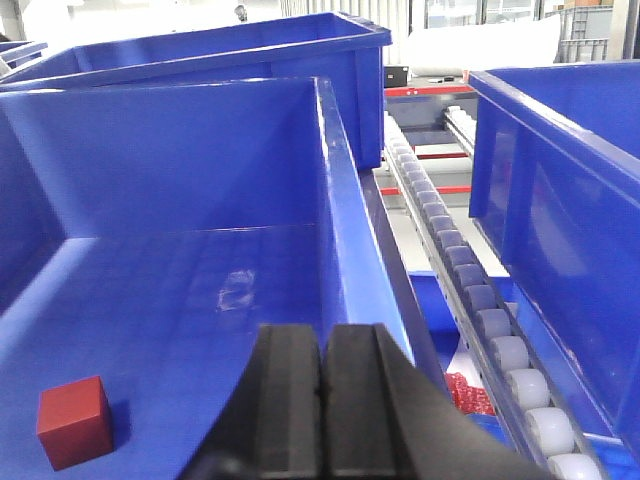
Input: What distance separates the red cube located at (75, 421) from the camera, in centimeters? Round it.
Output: Approx. 29 centimeters
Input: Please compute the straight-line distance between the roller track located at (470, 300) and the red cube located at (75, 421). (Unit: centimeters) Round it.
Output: Approx. 31 centimeters
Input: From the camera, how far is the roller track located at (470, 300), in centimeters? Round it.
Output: Approx. 44 centimeters
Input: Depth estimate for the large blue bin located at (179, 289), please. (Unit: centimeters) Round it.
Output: Approx. 47 centimeters
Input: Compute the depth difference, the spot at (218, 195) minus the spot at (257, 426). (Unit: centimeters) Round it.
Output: Approx. 47 centimeters
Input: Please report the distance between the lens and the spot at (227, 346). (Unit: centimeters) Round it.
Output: Approx. 39 centimeters
